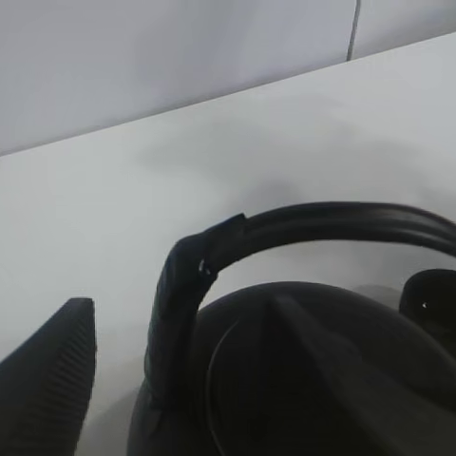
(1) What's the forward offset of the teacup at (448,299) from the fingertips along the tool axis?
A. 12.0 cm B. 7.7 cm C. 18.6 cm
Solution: A.
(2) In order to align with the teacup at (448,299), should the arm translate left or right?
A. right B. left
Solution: A.
